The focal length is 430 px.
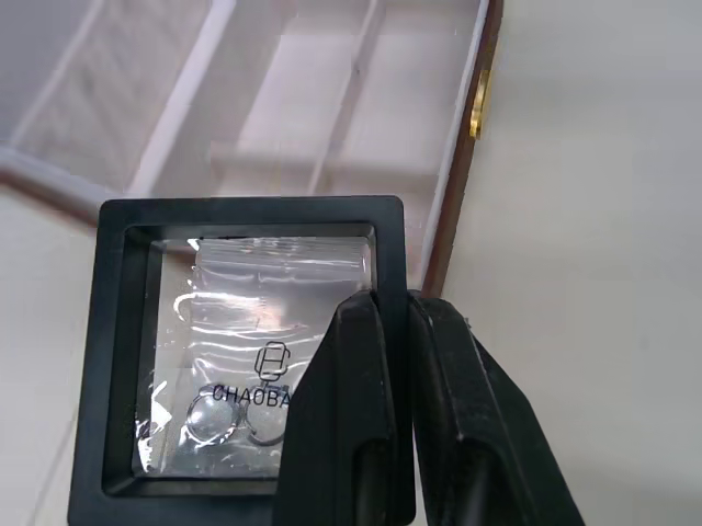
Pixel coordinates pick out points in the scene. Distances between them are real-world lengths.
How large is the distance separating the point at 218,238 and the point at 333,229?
0.03 m

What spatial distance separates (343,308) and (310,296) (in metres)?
0.02

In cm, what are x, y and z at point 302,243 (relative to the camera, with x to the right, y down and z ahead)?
(-1.3, -0.5, 11.2)

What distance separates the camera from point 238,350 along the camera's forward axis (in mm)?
106

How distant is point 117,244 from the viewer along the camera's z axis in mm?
102

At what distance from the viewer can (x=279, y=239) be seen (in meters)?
0.11

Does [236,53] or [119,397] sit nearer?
[119,397]

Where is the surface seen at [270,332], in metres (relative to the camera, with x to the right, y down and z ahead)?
(-0.020, 0.018, 0.107)

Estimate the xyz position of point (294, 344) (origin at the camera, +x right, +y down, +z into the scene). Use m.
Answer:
(-0.014, 0.020, 0.106)

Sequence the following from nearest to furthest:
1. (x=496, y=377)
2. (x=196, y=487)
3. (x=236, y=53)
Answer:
1. (x=496, y=377)
2. (x=196, y=487)
3. (x=236, y=53)

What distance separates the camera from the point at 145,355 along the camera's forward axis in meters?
0.10

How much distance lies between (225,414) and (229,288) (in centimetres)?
3.1

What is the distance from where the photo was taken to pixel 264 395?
0.10m

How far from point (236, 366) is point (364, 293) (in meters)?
0.04

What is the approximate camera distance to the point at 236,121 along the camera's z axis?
296mm

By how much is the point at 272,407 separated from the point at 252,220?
45 mm

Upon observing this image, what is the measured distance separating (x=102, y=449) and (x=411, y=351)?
6.8 cm

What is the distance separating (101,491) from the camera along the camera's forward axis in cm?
8.6

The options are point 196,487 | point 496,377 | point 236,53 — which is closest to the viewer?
point 496,377

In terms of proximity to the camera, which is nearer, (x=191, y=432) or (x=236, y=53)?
(x=191, y=432)

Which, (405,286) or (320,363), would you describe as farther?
(405,286)

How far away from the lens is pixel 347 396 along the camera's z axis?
0.06 m

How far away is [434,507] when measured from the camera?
0.07 metres
